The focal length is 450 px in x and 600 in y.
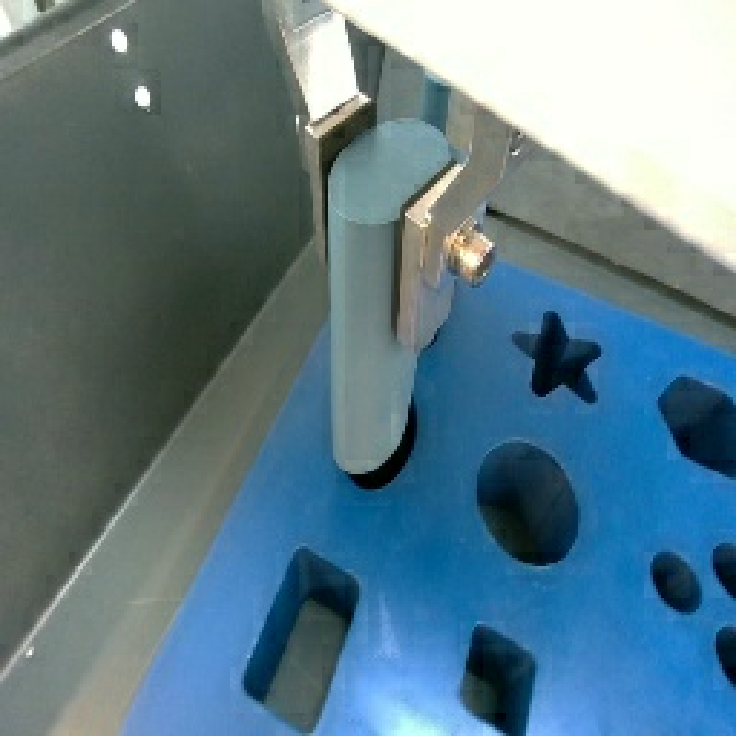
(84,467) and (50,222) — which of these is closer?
(50,222)

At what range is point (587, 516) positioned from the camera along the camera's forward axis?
0.19 m

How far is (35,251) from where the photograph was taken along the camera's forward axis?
183 mm

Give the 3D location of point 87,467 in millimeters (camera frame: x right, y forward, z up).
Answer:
(-132, 216, -36)

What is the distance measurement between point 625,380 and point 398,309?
0.15 metres

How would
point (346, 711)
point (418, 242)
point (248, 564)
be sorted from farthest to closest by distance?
1. point (248, 564)
2. point (346, 711)
3. point (418, 242)

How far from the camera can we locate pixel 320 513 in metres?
0.18

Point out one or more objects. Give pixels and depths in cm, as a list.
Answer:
- peg [375, 320]: 13.5 cm
- board [590, 619]: 16.6 cm

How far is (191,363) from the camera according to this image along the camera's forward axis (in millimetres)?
260

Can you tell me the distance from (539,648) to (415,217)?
126mm

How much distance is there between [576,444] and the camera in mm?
202

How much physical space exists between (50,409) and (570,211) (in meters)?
0.34

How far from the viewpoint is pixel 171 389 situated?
0.25 meters

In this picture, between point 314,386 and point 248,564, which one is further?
point 314,386

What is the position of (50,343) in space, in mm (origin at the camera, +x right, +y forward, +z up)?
(-134, 193, 8)

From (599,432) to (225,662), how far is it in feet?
0.57

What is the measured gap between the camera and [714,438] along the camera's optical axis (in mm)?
226

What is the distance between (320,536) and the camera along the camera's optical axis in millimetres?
179
